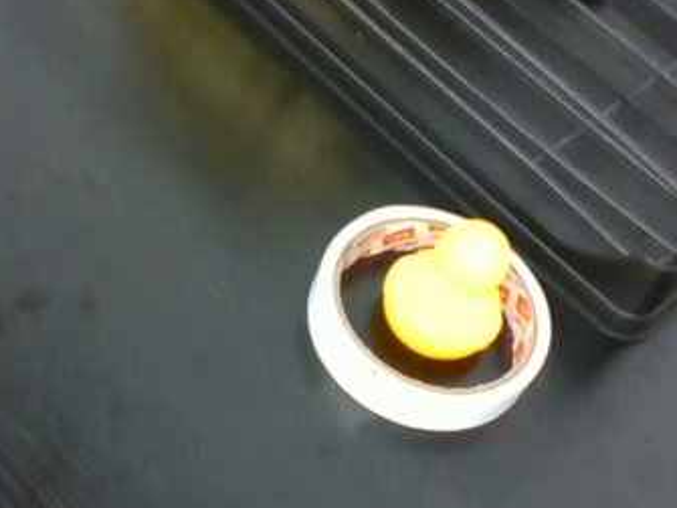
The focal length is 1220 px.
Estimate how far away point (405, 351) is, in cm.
46.7
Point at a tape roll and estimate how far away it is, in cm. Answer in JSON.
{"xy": [405, 401], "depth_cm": 44.3}
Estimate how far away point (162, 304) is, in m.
0.46
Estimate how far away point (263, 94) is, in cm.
52.8
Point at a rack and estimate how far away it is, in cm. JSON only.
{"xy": [621, 67], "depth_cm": 57.6}
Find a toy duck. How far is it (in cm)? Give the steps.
Position in the image: (441, 300)
Edges: (446, 229), (446, 359)
Size in pixels = 359 - 229 = 130 px
True size ~ 4.9 cm
Distance = focal length * true size / size in pixels = 1220 * 4.9 / 130 = 46.0 cm
